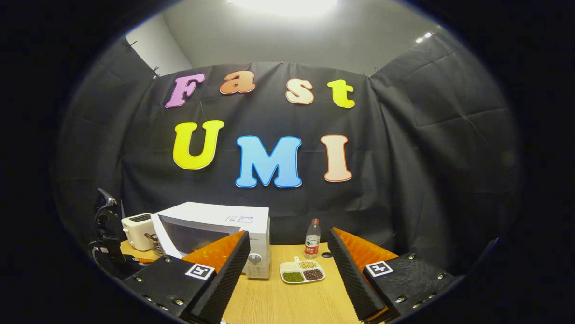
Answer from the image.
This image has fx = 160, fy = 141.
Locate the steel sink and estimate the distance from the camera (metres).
Steel sink not found
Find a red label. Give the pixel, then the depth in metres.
(x=311, y=250), 0.55 metres
